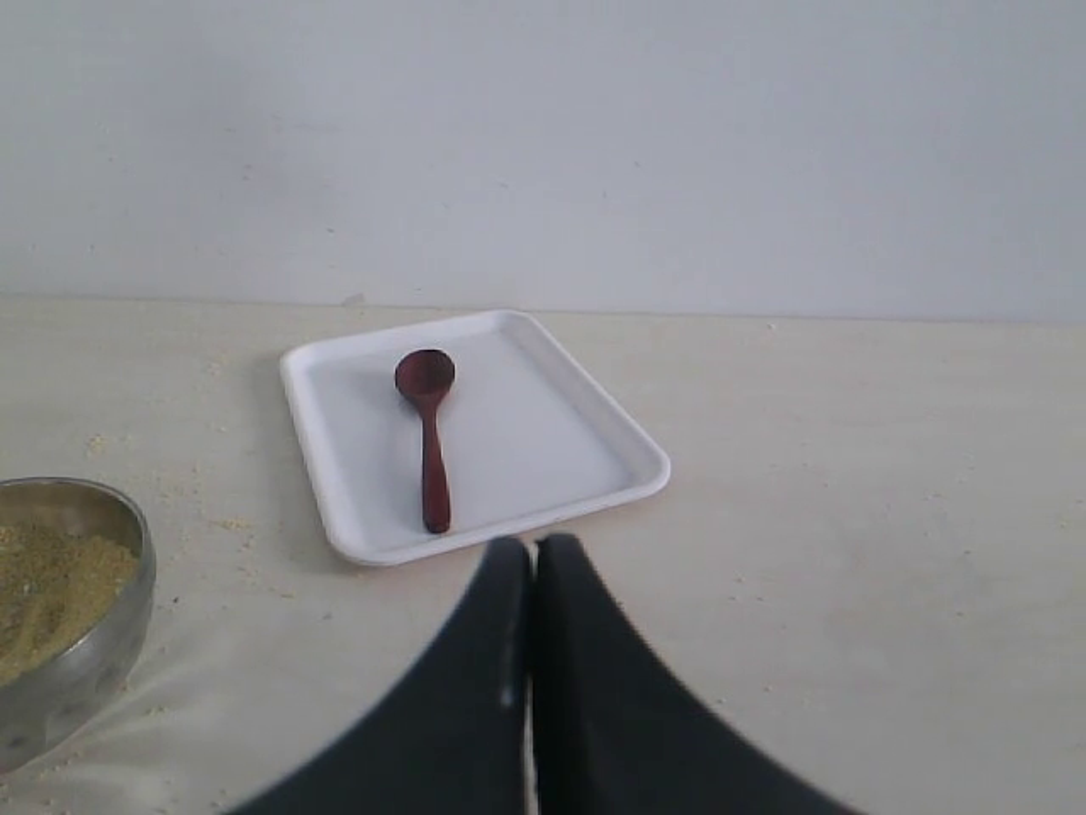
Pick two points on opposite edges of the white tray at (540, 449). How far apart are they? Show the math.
Actual size ≈ 19.5 cm
Opposite edges: (307, 466), (601, 390)
Apparent size = sqrt((601 - 307)^2 + (466 - 390)^2) = 304 px
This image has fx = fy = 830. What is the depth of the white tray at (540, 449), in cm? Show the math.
Distance = focal length * actual size / apparent size = 830 * 19.5 / 304 = 53.2 cm
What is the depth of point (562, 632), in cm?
8.9
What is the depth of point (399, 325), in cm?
67.7
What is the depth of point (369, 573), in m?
0.42
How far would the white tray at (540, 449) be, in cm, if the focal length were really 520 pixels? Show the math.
Distance = focal length * actual size / apparent size = 520 * 19.5 / 304 = 33.4 cm
